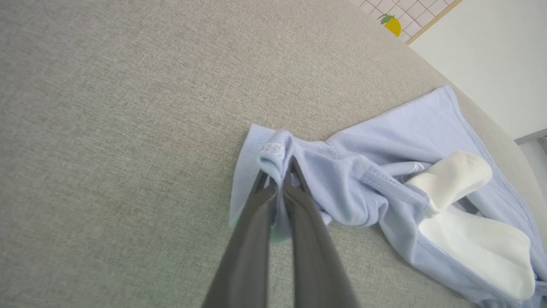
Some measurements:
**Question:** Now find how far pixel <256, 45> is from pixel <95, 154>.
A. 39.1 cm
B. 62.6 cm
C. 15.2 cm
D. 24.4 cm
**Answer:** C. 15.2 cm

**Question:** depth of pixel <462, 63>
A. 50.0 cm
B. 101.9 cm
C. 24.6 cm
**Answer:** B. 101.9 cm

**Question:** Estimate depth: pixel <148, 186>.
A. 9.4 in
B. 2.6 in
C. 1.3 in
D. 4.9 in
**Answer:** D. 4.9 in

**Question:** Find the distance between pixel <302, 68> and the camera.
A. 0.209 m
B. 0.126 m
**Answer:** A. 0.209 m

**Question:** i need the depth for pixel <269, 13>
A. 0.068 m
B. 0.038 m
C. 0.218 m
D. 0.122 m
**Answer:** C. 0.218 m

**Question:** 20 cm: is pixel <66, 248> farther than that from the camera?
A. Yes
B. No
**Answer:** B. No

